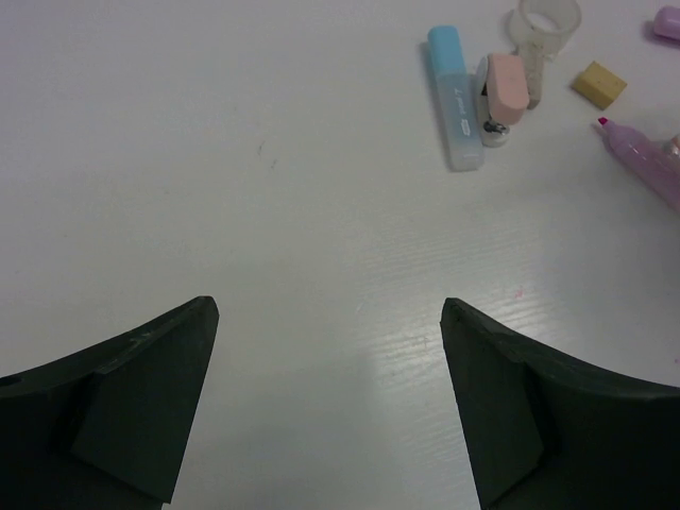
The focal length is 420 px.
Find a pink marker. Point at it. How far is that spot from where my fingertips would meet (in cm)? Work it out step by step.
Where the fingertips would meet: pixel (326, 306), depth ≈ 14.9 cm
Pink marker: pixel (641, 154), depth ≈ 29.9 cm
Ahead = object depth - fingertip depth = 29.9 - 14.9 = 15.0 cm
Right of the fingertips ≈ 22.3 cm
Down from the fingertips ≈ -9.3 cm
Total distance = √(ahead² + right² + down²) = √(15.0² + 22.3² + (-9.3)²) = 28.4 cm
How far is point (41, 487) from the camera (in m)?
0.069
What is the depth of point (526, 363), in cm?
8.5
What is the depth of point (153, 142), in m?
0.295
